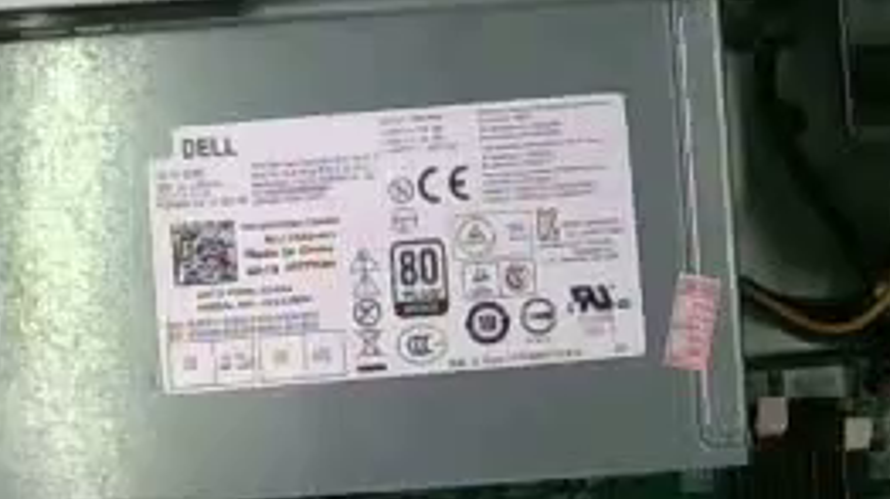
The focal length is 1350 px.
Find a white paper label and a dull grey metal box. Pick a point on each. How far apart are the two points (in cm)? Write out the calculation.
White paper label: pixel (446, 239), depth ≈ 21.6 cm
Dull grey metal box: pixel (130, 137), depth ≈ 21.5 cm
Offset across the image ≈ 5.3 cm
Depth offset = 21.6 - 21.5 = 0.1 cm
Distance = √(offset across the image² + depth offset²) = √(5.3² + 0.1²) = 5.3 cm
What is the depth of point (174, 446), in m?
0.214
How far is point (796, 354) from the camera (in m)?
0.364
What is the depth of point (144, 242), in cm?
21.5
